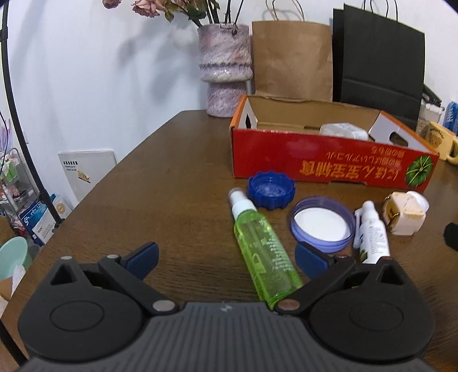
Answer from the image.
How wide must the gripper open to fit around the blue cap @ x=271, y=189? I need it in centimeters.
5.4 cm.
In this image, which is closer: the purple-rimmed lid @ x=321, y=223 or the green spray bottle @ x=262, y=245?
The green spray bottle.
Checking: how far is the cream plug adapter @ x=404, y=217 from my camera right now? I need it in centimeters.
16.7 cm.
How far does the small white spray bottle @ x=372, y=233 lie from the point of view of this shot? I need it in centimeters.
15.9 cm.
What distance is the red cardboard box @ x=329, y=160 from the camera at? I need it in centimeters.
24.5 cm.
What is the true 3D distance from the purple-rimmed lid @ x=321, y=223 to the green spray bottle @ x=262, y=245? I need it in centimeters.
9.0 cm.
